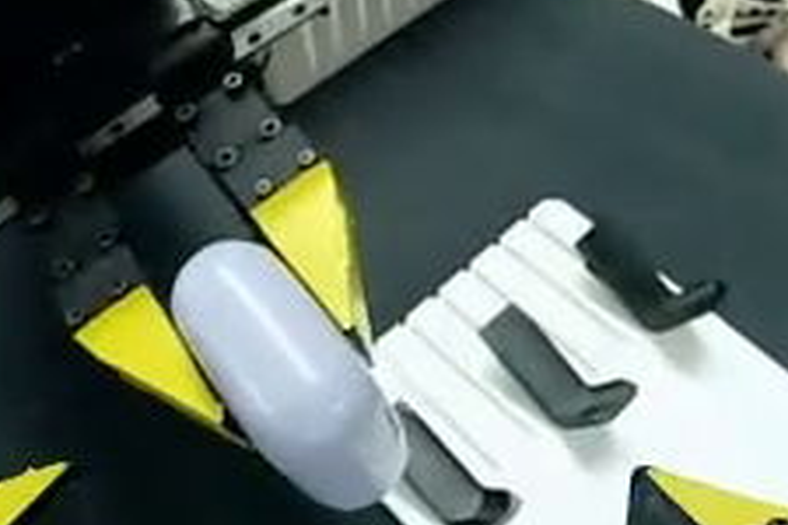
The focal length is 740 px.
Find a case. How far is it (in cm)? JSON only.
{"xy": [281, 365], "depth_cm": 11.6}
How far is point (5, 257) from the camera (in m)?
0.396
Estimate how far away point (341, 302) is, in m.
0.137
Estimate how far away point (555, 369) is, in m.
0.277
